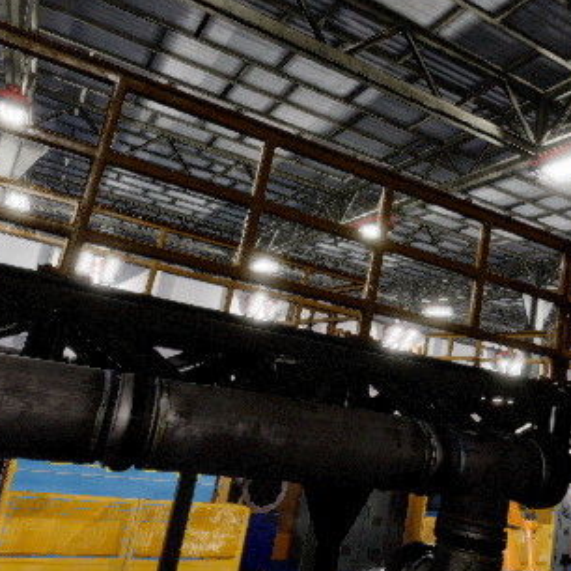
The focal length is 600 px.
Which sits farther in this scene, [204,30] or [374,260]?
[204,30]

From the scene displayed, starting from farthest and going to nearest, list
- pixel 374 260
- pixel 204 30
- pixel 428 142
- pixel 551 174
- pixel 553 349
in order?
pixel 428 142
pixel 204 30
pixel 551 174
pixel 553 349
pixel 374 260

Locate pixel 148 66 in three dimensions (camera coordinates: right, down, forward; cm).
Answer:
(-245, -413, 1164)

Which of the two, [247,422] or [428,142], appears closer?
[247,422]

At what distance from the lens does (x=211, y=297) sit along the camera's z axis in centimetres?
3048

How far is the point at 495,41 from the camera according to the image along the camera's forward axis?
326 inches

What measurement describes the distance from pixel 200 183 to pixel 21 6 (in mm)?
6412

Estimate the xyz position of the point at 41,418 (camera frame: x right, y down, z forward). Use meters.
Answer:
(-1.12, 0.63, 3.14)

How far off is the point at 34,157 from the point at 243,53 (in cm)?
579

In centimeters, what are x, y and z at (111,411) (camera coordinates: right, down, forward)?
(-84, 63, 325)

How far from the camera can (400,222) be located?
1780 cm

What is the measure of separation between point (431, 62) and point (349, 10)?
164cm

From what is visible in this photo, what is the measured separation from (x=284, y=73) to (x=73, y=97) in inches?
225

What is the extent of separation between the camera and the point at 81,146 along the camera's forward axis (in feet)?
12.5

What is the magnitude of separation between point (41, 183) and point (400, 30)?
57.0 feet

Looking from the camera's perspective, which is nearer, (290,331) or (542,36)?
(290,331)

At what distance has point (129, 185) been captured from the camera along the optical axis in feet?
66.1

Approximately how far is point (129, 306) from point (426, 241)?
1666 centimetres

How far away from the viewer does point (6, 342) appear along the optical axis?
27.4 metres

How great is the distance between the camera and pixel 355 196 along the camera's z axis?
1565cm

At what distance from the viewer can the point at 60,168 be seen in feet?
66.2

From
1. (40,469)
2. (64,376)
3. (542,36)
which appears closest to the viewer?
(64,376)

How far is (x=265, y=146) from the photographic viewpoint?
422 cm
